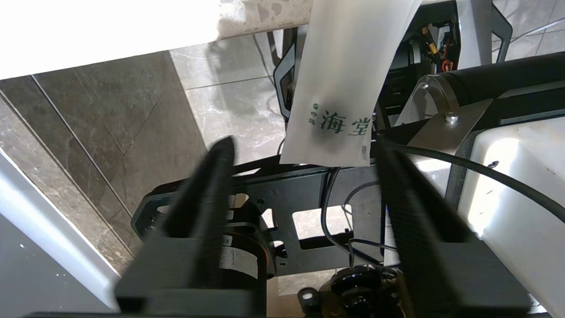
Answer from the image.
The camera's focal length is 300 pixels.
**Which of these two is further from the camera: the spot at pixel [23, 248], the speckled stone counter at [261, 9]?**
the spot at pixel [23, 248]

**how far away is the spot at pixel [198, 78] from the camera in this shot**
1024 mm

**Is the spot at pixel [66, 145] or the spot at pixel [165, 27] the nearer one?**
the spot at pixel [165, 27]

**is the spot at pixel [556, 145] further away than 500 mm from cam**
no

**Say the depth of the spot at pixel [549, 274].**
223 mm

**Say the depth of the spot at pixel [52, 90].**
473 mm

